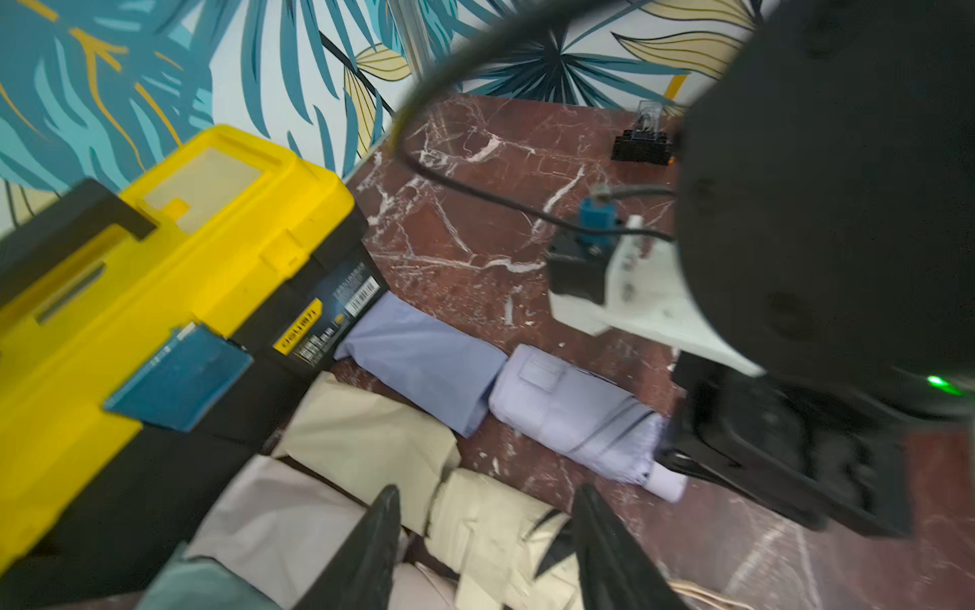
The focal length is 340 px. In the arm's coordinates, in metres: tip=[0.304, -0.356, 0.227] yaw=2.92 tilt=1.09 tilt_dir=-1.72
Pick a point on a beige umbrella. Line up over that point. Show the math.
Beige umbrella: at (491, 522)
Spot straight below the gripper: (524, 533)
Gap right in the image ≈ -0.023 m
Gap up in the image ≈ 0.006 m
Image right, in the arm's axes = (cos(yaw), sin(yaw)) = (cos(2.92), sin(2.92)) = (-0.976, 0.220)
Image up, in the arm's axes = (-sin(yaw), cos(yaw)) = (-0.220, -0.976)
Move = gap right × image right + gap up × image up = -0.023 × (-0.976, 0.220) + 0.006 × (-0.220, -0.976) = (0.021, -0.011) m
New position = tip + move = (0.304, -0.356) + (0.021, -0.011) = (0.325, -0.367) m
Length of the move = √(0.021² + (-0.011)²) = 0.024 m
Lined up before the move (within 0.02 m)? 0.024 ≥ 0.02, so no
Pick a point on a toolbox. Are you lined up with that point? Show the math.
Toolbox: at (158, 252)
Spot straight below the gripper: (524, 533)
Gap right in the image ≈ -0.240 m
Gap up in the image ≈ 0.154 m
Image right, in the arm's axes = (cos(yaw), sin(yaw)) = (cos(2.92), sin(2.92)) = (-0.976, 0.220)
Image up, in the arm's axes = (-sin(yaw), cos(yaw)) = (-0.220, -0.976)
Move = gap right × image right + gap up × image up = -0.240 × (-0.976, 0.220) + 0.154 × (-0.220, -0.976) = (0.200, -0.203) m
New position = tip + move = (0.304, -0.356) + (0.200, -0.203) = (0.504, -0.559) m
Length of the move = √(0.200² + (-0.203)²) = 0.285 m
Lined up (within 0.02 m)? 0.285 ≥ 0.02, so no
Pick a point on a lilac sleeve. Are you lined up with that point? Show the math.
Lilac sleeve: at (422, 359)
Spot straight below the gripper: (524, 533)
Gap right in the image ≈ -0.091 m
Gap up in the image ≈ 0.137 m
Image right, in the arm's axes = (cos(yaw), sin(yaw)) = (cos(2.92), sin(2.92)) = (-0.976, 0.220)
Image up, in the arm's axes = (-sin(yaw), cos(yaw)) = (-0.220, -0.976)
Move = gap right × image right + gap up × image up = -0.091 × (-0.976, 0.220) + 0.137 × (-0.220, -0.976) = (0.059, -0.154) m
New position = tip + move = (0.304, -0.356) + (0.059, -0.154) = (0.363, -0.510) m
Length of the move = √(0.059² + (-0.154)²) = 0.165 m
Lined up (within 0.02 m)? 0.165 ≥ 0.02, so no
